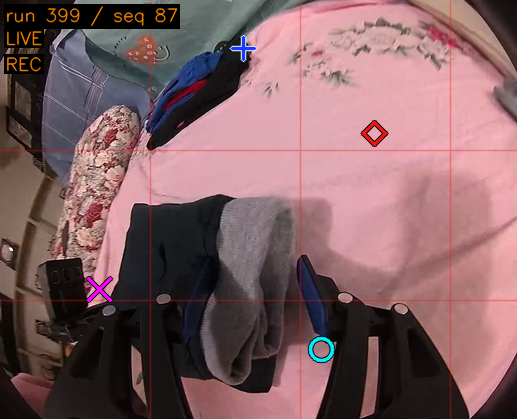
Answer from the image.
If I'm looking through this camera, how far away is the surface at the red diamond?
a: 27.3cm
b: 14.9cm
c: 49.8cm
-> b
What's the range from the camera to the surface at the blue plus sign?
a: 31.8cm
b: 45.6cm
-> a
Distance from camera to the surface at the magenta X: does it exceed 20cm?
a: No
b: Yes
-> b
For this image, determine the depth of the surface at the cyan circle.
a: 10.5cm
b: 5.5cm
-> a
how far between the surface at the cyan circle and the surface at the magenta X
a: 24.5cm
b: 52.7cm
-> b
